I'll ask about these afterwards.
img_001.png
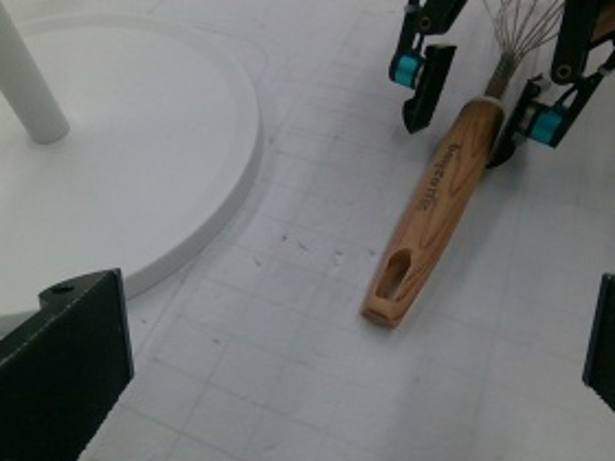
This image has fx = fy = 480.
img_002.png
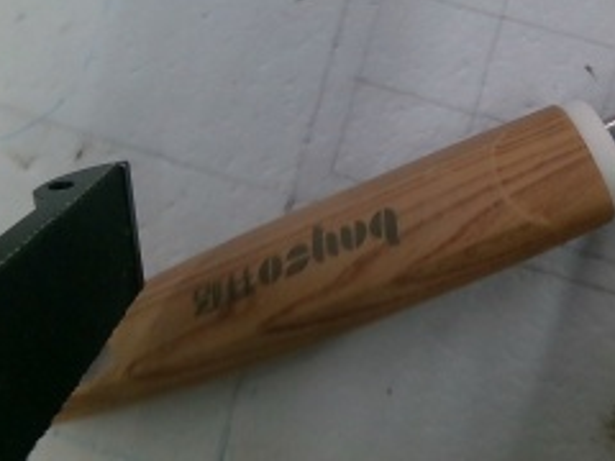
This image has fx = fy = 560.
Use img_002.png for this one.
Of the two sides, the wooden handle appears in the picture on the right.
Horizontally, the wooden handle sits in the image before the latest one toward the right.
